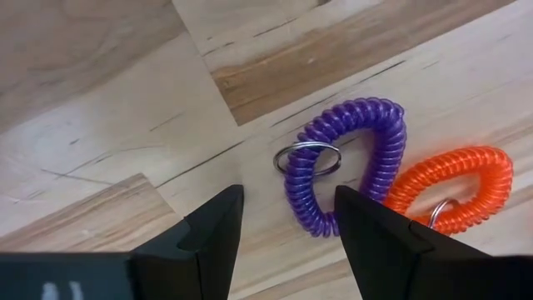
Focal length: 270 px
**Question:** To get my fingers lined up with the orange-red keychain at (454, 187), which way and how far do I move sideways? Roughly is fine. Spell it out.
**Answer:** Right: sixty-eight millimetres.

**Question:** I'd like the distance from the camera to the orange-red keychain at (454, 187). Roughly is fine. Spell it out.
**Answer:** One hundred thirteen millimetres.

